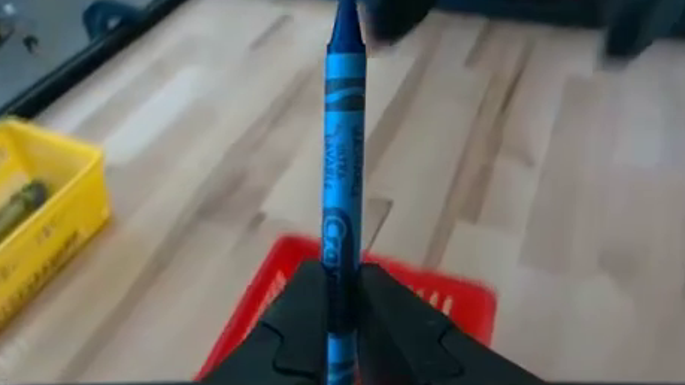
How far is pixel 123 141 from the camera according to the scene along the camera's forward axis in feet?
1.35

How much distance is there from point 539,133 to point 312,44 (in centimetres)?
24.2

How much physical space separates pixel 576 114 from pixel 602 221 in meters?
0.11

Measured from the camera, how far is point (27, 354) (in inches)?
10.80

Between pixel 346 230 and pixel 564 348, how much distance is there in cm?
21.9

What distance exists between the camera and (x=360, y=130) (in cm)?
9.5

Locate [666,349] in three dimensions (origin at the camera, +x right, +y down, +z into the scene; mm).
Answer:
(168, 82, 265)

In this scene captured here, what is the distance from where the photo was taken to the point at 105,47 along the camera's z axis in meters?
0.51

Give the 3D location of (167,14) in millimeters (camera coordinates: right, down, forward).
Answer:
(-213, -217, 572)

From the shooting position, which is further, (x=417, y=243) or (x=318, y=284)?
(x=417, y=243)

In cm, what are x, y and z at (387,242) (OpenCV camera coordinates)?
(2.9, 3.3, 32.2)

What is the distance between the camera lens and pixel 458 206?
0.34 metres

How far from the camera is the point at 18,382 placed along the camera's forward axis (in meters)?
0.26

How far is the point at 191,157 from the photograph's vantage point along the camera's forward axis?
1.283 feet

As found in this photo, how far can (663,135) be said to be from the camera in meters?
0.38

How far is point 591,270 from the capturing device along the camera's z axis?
0.30 m

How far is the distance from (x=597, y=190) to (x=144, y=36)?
48.1 cm

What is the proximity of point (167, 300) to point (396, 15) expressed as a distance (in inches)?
10.01

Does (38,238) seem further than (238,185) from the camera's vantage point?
No

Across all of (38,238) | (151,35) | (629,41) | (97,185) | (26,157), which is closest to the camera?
(629,41)

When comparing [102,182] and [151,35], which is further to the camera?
[151,35]

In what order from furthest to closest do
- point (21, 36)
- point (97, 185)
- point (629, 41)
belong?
1. point (21, 36)
2. point (97, 185)
3. point (629, 41)

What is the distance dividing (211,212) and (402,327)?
293mm
